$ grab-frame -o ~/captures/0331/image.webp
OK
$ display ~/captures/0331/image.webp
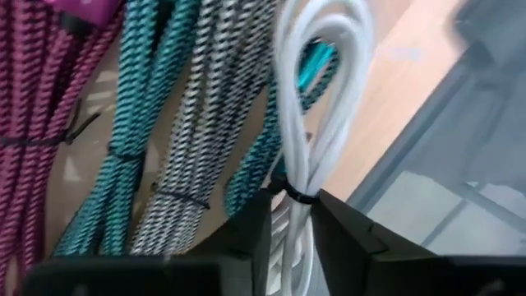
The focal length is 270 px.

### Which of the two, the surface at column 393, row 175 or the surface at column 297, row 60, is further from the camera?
Looks like the surface at column 393, row 175.

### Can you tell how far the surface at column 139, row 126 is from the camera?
Close to 9.2cm.

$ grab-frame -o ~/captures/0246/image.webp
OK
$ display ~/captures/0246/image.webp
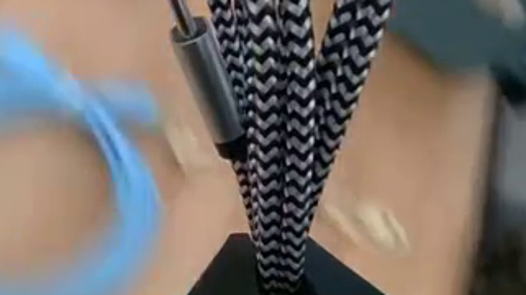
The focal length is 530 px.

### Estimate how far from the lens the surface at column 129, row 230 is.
The surface at column 129, row 230 sits about 29.2cm away.

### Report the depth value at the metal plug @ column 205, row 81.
That's 8.9cm.

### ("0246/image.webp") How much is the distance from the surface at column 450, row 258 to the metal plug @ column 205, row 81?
It's about 37.2cm.

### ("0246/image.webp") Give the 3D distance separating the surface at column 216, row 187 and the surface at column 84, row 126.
That's roughly 9.1cm.

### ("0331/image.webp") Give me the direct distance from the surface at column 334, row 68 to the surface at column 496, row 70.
Just about 12.3cm.

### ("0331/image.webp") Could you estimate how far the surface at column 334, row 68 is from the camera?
It's about 9.8cm away.

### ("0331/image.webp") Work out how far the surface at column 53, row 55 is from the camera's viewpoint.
Roughly 8.1cm from the viewpoint.

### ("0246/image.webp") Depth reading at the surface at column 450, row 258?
That's 41.6cm.

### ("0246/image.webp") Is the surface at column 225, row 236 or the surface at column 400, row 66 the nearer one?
The surface at column 225, row 236 is nearer the lens.

